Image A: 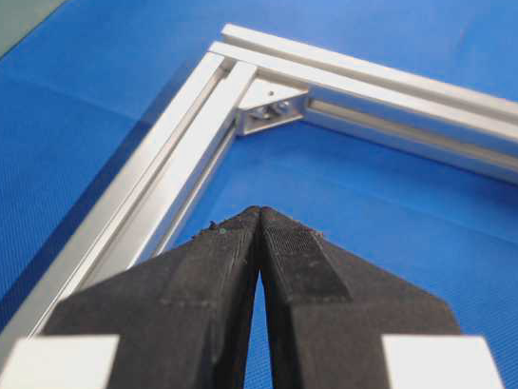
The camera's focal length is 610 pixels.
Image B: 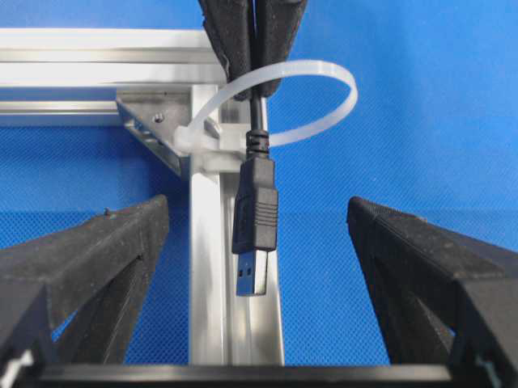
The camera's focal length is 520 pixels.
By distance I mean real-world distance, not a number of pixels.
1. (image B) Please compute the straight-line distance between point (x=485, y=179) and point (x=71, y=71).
181 millimeters
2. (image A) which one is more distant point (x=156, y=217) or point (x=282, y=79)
point (x=282, y=79)
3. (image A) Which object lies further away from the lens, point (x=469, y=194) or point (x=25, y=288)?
point (x=469, y=194)
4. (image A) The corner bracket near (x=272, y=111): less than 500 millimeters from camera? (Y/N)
Y
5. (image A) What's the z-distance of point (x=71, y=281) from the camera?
209 millimeters
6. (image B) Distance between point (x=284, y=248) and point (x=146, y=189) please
61 millimeters
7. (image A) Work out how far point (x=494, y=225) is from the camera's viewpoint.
283 millimeters
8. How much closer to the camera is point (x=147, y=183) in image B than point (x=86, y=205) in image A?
55 millimeters
